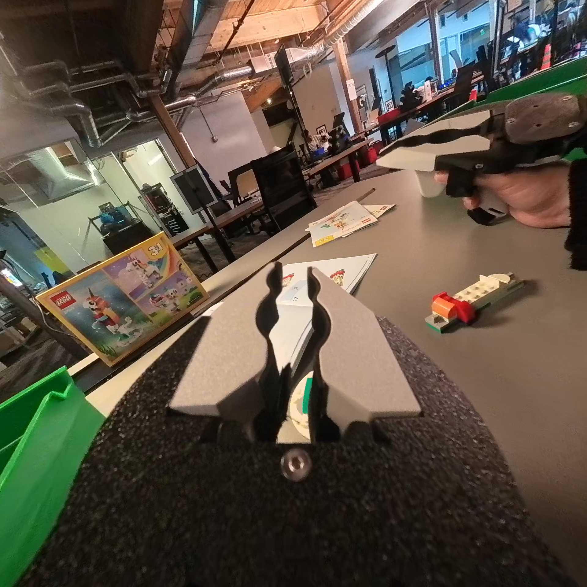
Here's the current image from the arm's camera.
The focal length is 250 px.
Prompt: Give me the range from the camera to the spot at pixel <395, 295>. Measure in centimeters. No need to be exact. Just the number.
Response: 26

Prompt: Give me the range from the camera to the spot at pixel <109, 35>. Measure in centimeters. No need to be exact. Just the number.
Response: 337

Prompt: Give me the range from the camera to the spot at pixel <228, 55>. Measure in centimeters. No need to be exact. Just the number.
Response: 497

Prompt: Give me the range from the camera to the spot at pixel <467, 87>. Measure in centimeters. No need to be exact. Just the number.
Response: 352

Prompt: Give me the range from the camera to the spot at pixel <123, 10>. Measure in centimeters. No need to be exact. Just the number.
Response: 304

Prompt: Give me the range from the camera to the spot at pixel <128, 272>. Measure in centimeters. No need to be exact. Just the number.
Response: 39

